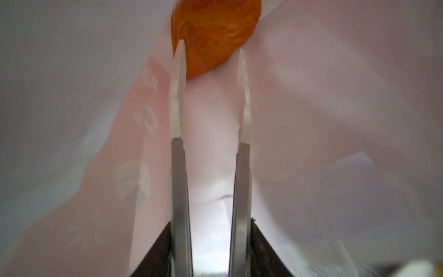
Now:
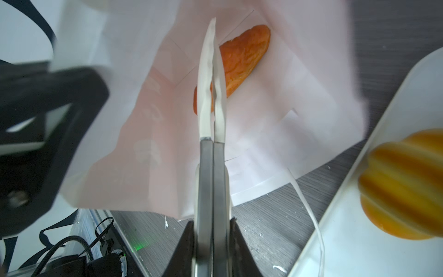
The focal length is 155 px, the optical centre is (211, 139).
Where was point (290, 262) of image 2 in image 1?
out of view
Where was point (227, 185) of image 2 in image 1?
moved
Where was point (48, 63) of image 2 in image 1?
moved
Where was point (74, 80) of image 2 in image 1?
moved
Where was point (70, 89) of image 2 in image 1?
moved
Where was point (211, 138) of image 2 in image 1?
moved
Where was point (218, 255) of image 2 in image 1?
moved
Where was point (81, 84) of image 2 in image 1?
moved
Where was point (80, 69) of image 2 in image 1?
moved
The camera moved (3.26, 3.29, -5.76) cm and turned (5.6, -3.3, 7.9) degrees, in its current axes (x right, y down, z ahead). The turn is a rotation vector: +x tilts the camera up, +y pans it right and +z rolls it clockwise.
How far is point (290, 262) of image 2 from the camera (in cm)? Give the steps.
In image 1: out of view, so can't triangulate
Depth: about 18.1 cm
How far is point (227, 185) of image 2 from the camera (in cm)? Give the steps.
In image 1: it moved, so can't triangulate
Depth: about 8.7 cm
